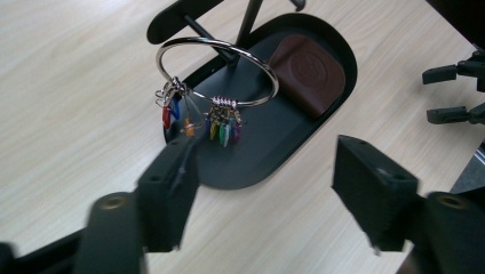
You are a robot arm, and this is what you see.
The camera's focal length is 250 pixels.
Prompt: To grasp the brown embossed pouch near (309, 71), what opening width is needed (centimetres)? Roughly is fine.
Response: Maybe 10 centimetres.

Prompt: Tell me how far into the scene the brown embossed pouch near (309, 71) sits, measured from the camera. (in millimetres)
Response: 329 millimetres.

